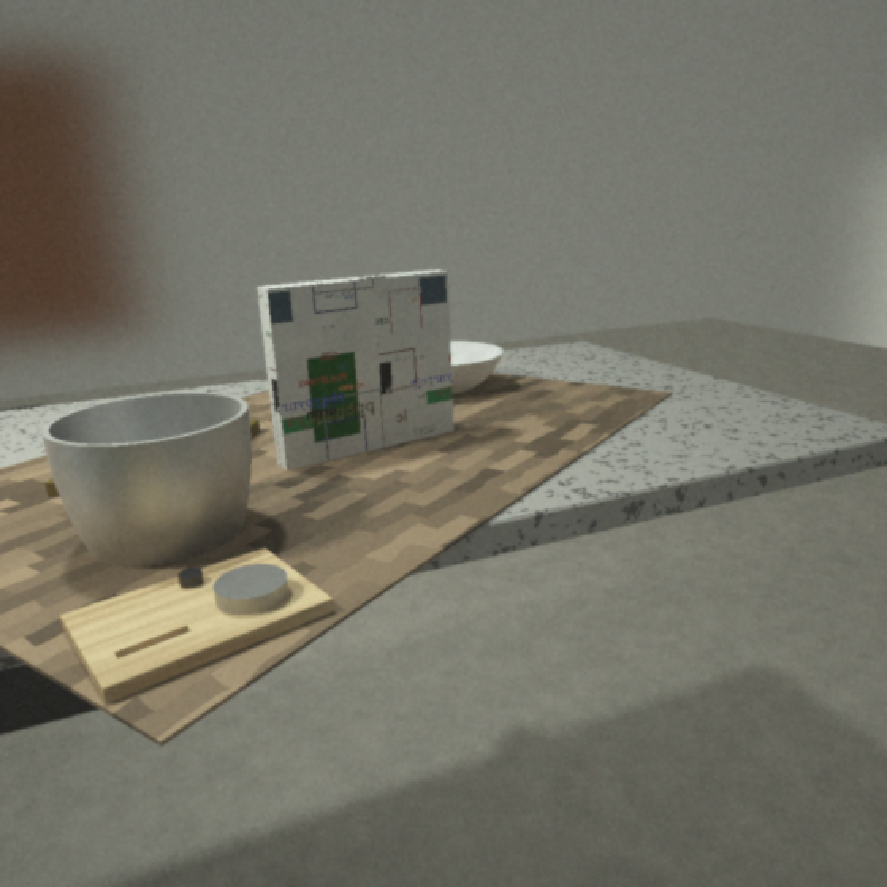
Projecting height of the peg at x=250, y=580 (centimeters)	0.9 cm
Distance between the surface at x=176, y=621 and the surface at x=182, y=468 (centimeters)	9.9 cm
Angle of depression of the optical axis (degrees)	18°
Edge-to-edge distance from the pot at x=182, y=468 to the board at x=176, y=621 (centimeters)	3.0 cm
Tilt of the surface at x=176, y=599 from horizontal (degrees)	0°
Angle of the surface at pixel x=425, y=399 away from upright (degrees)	0°
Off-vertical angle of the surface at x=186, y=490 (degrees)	6°
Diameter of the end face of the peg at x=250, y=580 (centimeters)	4.0 cm
